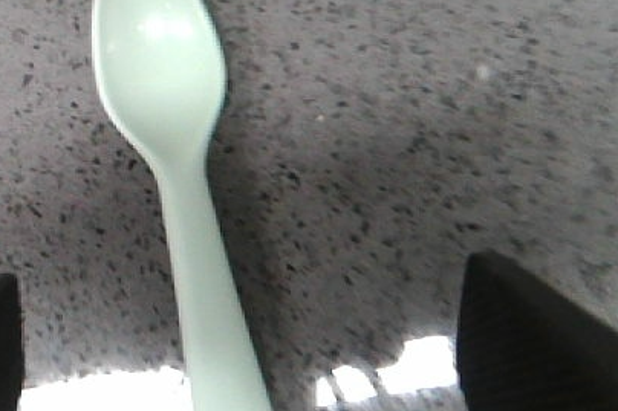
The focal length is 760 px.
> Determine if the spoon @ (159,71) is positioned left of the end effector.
yep
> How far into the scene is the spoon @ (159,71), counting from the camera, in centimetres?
18.9
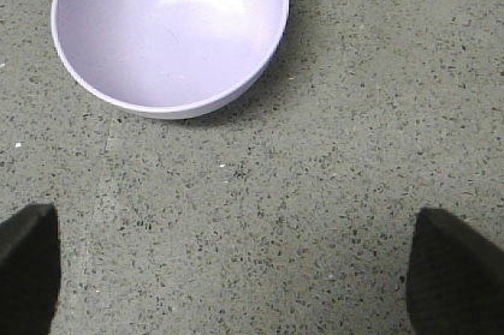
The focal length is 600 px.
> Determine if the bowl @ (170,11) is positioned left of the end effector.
yep
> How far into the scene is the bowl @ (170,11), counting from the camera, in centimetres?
38.0
